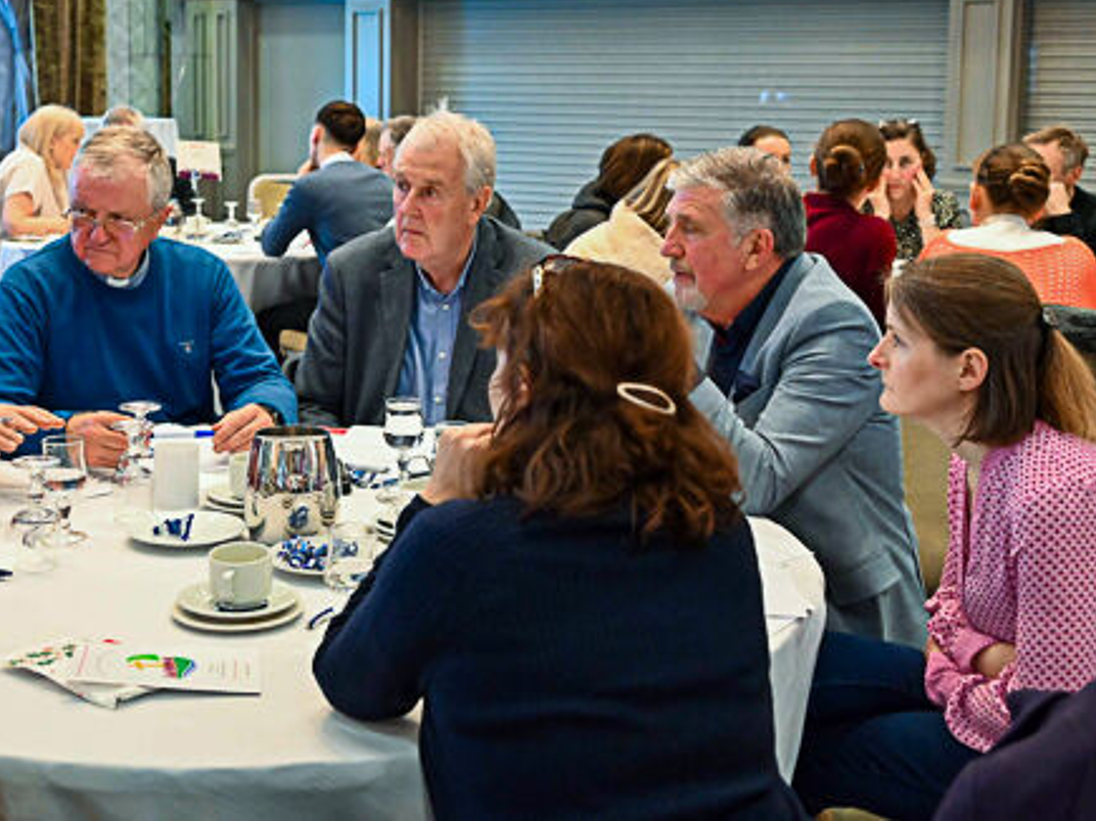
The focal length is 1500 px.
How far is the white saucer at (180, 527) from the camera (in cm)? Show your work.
Edges: (127, 532), (245, 527)
Physical size: about 18.1 cm
Size in the image = sqrt((245 - 127)^2 + (532 - 527)^2) = 118 px
Depth = focal length * physical size / size in the image = 1500 * 18.1 / 118 = 230.1 cm
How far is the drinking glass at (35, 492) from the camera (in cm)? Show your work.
Edges: (35, 455), (33, 524)
Physical size: about 10.0 cm
Size in the image = sqrt((35 - 33)^2 + (524 - 455)^2) = 69 px
Depth = focal length * physical size / size in the image = 1500 * 10.0 / 69 = 217.4 cm
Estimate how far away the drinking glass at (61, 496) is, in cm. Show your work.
Edges: (63, 434), (66, 544)
Physical size: about 16.3 cm
Size in the image = sqrt((66 - 63)^2 + (544 - 434)^2) = 110 px
Depth = focal length * physical size / size in the image = 1500 * 16.3 / 110 = 222.3 cm
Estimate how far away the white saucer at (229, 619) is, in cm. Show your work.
Edges: (171, 619), (300, 618)
Physical size: about 16.7 cm
Size in the image = sqrt((300 - 171)^2 + (619 - 618)^2) = 129 px
Depth = focal length * physical size / size in the image = 1500 * 16.7 / 129 = 194.2 cm
